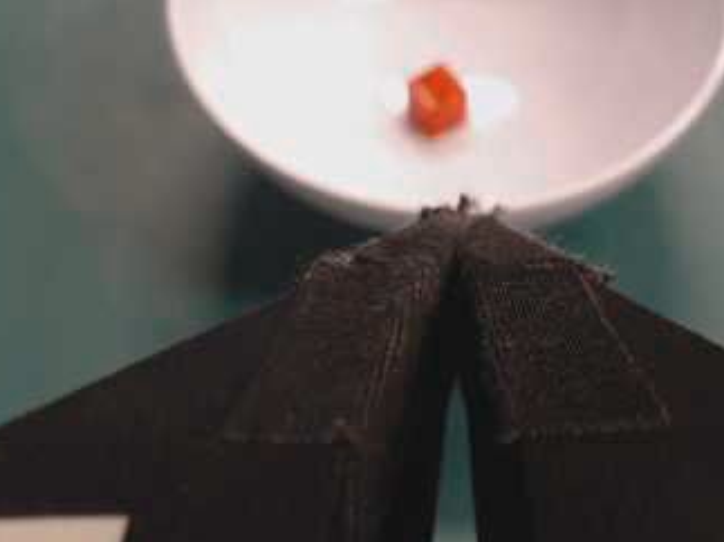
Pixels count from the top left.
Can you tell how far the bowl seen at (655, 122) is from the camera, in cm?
around 27.1 centimetres
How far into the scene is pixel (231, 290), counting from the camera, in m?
around 0.298 metres
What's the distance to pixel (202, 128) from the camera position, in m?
around 0.321 metres
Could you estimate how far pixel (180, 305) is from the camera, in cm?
around 29.7 centimetres
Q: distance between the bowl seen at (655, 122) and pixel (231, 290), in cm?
around 9.4 centimetres
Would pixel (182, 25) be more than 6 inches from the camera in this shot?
yes
